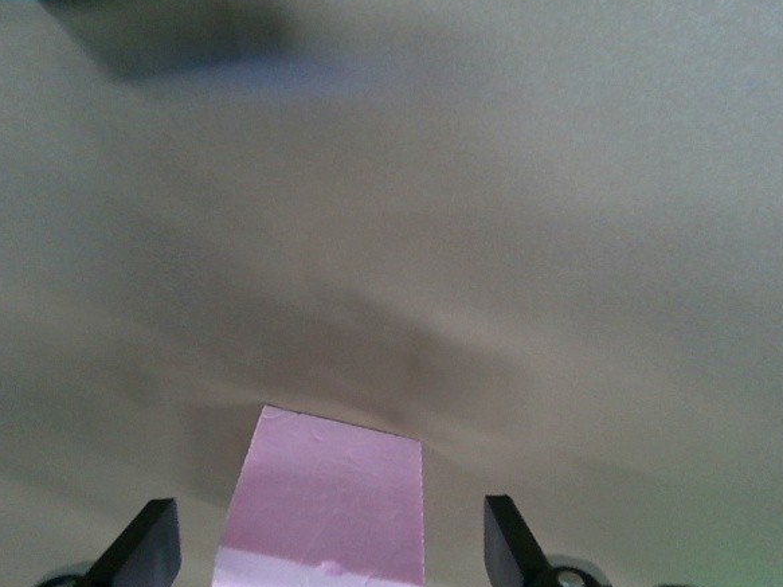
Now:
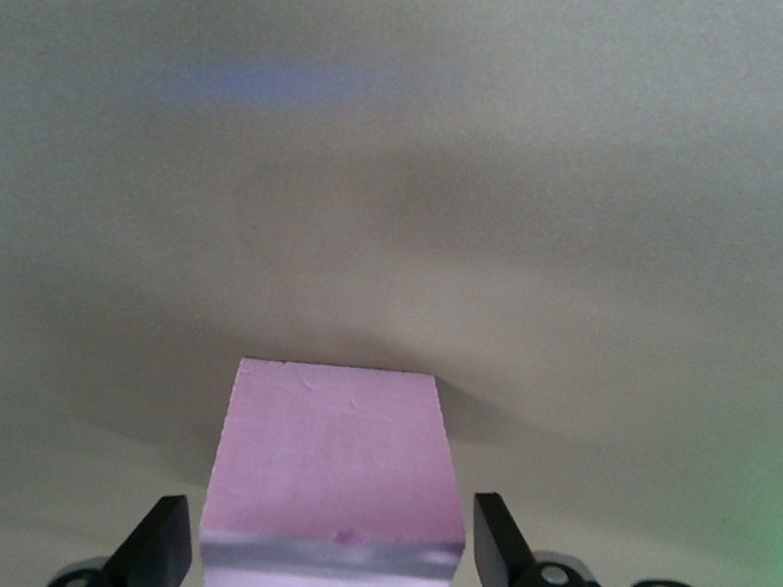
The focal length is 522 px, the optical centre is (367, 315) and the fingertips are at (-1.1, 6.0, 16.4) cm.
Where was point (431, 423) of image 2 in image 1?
[412, 484]
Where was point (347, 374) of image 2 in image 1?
[349, 431]
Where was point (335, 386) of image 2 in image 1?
[337, 440]
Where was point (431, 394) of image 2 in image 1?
[416, 458]
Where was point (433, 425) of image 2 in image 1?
[413, 485]
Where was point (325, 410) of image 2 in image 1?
[327, 460]
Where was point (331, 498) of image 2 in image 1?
[322, 537]
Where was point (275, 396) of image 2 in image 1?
[288, 442]
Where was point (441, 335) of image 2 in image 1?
[431, 408]
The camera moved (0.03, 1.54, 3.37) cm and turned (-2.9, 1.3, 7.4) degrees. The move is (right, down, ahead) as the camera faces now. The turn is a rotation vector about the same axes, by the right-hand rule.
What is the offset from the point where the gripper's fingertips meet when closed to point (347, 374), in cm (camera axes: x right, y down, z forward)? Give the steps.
In image 1: (349, 431)
Lens distortion: small
Without the rotation = (349, 431) rotated by (2.9, -1.3, -7.4) degrees = (351, 406)
Parallax in y = 406 - 374 = 32 px
Pixels from centre = 406 - 315 = 91 px
Depth = (focal length · move down - pixels from centre · move ahead) / parallax = (522 · 1.54 - 91 · 3.37) / 32 = (803.88 - 306.67) / 32 = 497.21 / 32 = 15.5 cm
Right of the camera = (x - centre x) · depth / focal length = (347 - 367) · 15.5 / 522 = -0.6 cm
Down from the camera = (y - centre y) · depth / focal length = (374 - 315) · 15.5 / 522 = 1.8 cm
Offset = (right, down, depth) - fingertips = (-0.6, 1.8, 15.5) - (-1.1, 6.0, 16.4) = (0.5, -4.2, -0.9) cm
Between the fingers? no
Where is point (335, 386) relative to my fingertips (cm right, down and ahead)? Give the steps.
In image 1: (337, 440)
Lens distortion: small
Without the rotation = (337, 440) rotated by (2.9, -1.3, -7.4) degrees = (340, 416)
Parallax in y = 416 - 386 = 30 px
Pixels from centre = 416 - 315 = 101 px
Depth = (focal length · move down - pixels from centre · move ahead) / parallax = (522 · 1.54 - 101 · 3.37) / 30 = (803.88 - 340.37) / 30 = 463.51 / 30 = 15.5 cm
Right of the camera = (x - centre x) · depth / focal length = (335 - 367) · 15.5 / 522 = -1.0 cm
Down from the camera = (y - centre y) · depth / focal length = (386 - 315) · 15.5 / 522 = 2.1 cm
Offset = (right, down, depth) - fingertips = (-1.0, 2.1, 15.5) - (-1.1, 6.0, 16.4) = (0.1, -3.9, -0.9) cm
Between the fingers? no
